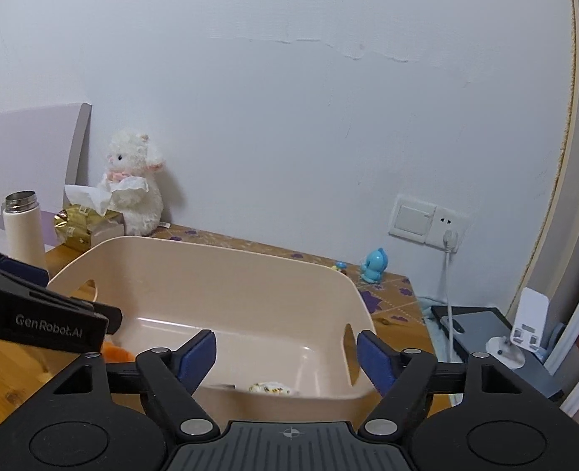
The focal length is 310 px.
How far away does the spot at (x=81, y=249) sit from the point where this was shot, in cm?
Around 51.4 cm.

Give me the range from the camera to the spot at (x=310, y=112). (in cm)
I'd estimate 60.7 cm.

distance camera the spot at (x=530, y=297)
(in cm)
Maybe 45.2 cm.

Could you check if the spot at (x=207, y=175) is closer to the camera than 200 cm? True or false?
true

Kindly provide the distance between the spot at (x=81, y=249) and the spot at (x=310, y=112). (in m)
About 0.532 m, straight-line.

